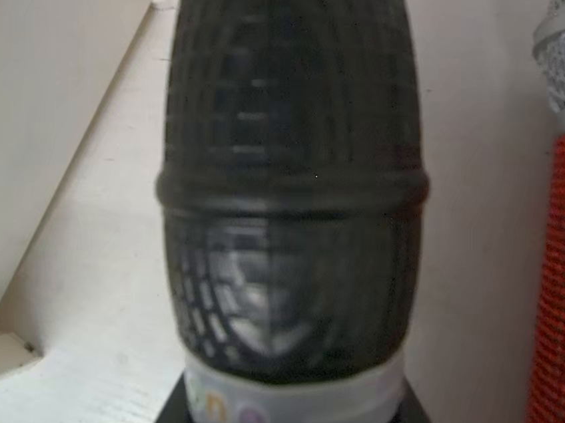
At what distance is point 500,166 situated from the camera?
13.0 centimetres

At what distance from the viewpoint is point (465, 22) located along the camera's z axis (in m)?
0.131

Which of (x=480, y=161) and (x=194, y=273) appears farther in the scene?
(x=480, y=161)

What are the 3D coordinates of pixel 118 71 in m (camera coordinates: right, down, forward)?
(-0.061, -0.049, 0.163)

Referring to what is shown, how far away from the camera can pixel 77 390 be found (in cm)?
16.8

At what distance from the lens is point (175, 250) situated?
0.223 ft

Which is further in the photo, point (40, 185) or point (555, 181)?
point (40, 185)

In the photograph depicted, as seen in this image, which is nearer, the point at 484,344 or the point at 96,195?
the point at 484,344

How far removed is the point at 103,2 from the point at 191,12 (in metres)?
0.090

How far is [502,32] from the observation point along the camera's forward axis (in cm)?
12.9

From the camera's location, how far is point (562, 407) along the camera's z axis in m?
0.103

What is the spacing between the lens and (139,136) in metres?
0.162

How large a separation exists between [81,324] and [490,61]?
16.0cm

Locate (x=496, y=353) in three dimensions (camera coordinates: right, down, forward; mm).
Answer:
(60, 36, 131)

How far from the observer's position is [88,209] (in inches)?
6.59

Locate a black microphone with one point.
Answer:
[290, 169]

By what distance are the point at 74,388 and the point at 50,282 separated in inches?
1.38

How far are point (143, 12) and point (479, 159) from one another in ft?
0.401
